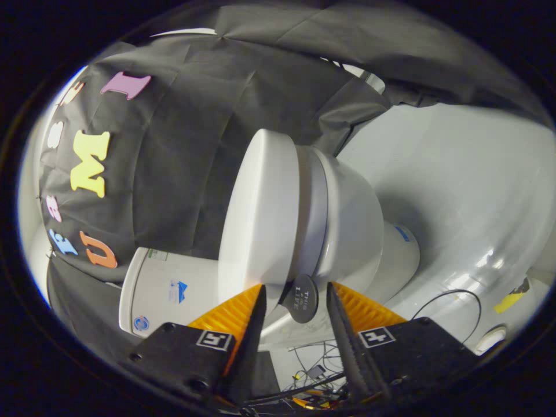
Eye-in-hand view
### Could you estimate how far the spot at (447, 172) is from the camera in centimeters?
36.5 centimeters.

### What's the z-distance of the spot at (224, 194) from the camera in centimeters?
104.0 centimeters.

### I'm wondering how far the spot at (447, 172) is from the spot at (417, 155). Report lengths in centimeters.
14.8 centimeters.

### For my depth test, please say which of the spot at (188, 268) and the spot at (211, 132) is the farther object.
The spot at (211, 132).

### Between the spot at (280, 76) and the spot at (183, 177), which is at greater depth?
The spot at (183, 177).

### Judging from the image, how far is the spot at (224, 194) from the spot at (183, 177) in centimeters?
26.4 centimeters.

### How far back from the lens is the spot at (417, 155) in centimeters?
48.2 centimeters.

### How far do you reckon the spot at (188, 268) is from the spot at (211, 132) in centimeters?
74.3 centimeters.

